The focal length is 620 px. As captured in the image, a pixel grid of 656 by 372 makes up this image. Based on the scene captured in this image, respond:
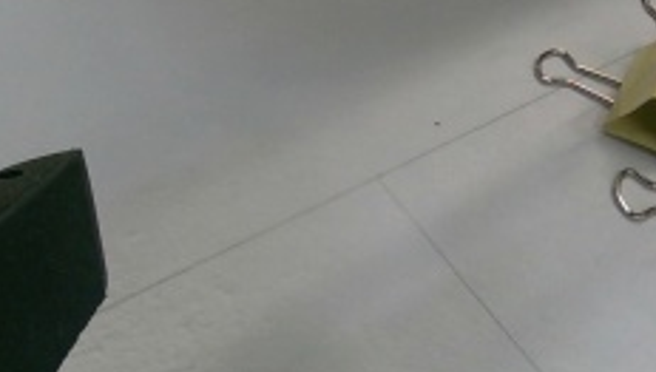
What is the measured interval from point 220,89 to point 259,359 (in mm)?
86

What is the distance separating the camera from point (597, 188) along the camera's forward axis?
0.581ft

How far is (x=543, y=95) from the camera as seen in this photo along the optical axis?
196 millimetres

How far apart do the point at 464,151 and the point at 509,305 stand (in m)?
0.049

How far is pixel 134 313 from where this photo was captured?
0.477 feet

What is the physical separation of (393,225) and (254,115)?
0.176ft

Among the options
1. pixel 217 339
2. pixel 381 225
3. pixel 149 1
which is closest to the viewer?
pixel 217 339

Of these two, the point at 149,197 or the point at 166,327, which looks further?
the point at 149,197

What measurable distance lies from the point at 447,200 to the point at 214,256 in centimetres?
6.5

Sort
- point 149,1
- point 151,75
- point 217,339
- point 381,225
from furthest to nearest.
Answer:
1. point 149,1
2. point 151,75
3. point 381,225
4. point 217,339

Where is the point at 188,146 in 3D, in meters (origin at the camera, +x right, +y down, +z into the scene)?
(-0.039, -0.011, 0.176)

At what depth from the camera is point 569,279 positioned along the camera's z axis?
0.159 m

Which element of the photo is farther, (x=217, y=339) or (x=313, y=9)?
(x=313, y=9)

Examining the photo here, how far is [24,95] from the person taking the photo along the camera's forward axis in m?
0.183

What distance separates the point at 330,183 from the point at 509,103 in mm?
65

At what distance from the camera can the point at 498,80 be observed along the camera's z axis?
199 millimetres

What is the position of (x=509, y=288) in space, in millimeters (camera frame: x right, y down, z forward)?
(47, 27, 156)

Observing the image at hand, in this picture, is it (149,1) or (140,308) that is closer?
(140,308)

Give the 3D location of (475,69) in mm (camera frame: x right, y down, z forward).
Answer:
(48, -37, 201)

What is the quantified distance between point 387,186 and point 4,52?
123mm

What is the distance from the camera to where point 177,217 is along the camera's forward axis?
0.161 meters

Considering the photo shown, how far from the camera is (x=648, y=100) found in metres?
0.175

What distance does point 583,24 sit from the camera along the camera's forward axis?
21.9 cm
